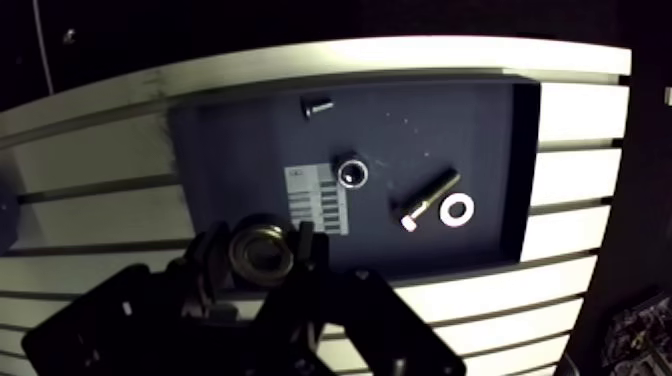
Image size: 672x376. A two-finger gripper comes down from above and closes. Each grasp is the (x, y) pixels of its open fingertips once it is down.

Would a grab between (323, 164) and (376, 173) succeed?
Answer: Yes

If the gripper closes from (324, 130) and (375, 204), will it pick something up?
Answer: Yes

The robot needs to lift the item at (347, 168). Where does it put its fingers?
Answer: [[319, 175], [383, 160]]

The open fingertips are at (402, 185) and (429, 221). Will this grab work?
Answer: Yes

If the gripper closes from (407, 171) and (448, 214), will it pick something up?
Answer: Yes

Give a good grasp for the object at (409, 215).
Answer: [[414, 177], [441, 210]]

